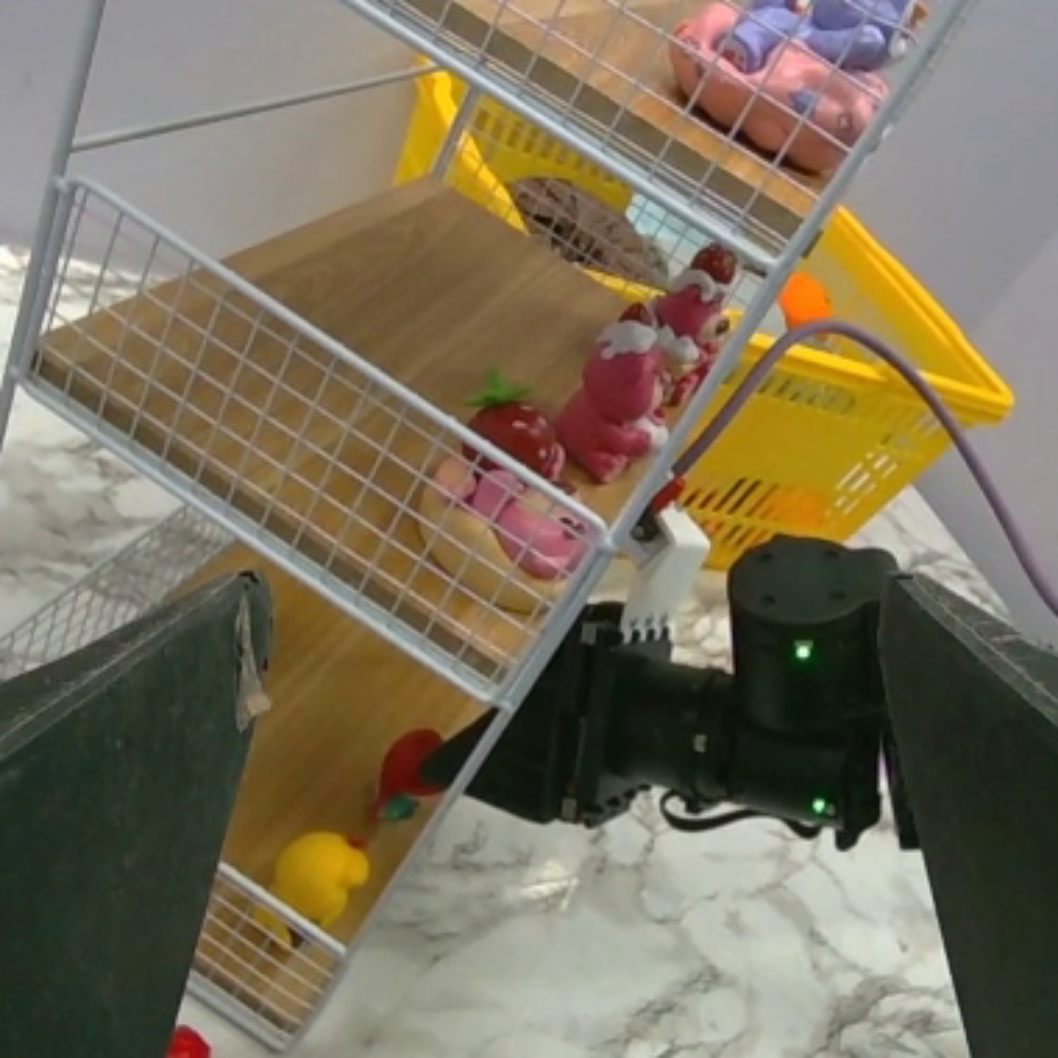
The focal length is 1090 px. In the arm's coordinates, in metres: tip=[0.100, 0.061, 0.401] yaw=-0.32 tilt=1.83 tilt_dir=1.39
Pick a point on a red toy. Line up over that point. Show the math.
Red toy: pixel (405, 764)
Spot straight below the gripper: below the image
Offset right in the image ~ 0.063 m
Offset up in the image ~ 0.255 m
Image right, in the arm's axes = (cos(yaw), sin(yaw)) = (cos(-0.32), sin(-0.32)) = (0.949, -0.315)
Image up, in the arm's axes = (-sin(yaw), cos(yaw)) = (0.315, 0.949)
Move = offset right * image right + offset up * image up = 0.063 * (0.949, -0.315) + 0.255 * (0.315, 0.949) = (0.140, 0.222) m
Target = tip + move = (0.100, 0.061) + (0.140, 0.222) = (0.240, 0.283) m
Distance to move = sqrt(0.140**2 + 0.222**2) = 0.262 m
Lined up before moving (within 0.02 m)? 0.262 >= 0.02, so no
